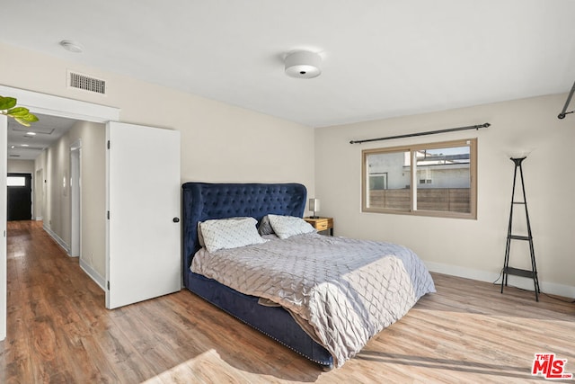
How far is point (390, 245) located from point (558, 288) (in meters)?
2.15

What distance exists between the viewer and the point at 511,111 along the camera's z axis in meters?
3.87

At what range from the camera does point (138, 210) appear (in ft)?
10.6

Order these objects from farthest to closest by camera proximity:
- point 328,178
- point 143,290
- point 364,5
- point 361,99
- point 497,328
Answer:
point 328,178 > point 361,99 > point 143,290 > point 497,328 > point 364,5

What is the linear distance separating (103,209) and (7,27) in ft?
6.88

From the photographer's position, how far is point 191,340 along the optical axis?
8.16ft

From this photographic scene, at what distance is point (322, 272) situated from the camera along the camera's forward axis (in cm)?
254

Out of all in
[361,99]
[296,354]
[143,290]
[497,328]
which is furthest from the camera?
[361,99]

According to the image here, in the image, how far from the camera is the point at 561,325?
2.79 metres

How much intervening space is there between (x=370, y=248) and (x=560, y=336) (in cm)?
175

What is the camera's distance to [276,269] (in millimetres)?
2631

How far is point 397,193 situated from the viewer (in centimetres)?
502

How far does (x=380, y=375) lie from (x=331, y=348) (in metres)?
0.39

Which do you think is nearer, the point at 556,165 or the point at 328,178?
the point at 556,165

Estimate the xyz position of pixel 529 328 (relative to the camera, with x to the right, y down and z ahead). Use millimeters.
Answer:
(2230, 1258, 2713)

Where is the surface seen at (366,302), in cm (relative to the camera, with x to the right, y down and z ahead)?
(65, 92, 245)

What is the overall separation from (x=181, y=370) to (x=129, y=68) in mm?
2824

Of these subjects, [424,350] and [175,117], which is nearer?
[424,350]

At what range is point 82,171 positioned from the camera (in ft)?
15.1

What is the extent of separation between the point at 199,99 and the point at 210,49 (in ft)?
4.65

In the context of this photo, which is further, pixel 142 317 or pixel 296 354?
pixel 142 317

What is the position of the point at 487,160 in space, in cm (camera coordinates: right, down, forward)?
(274, -43, 404)

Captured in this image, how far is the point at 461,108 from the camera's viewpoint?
13.9 feet
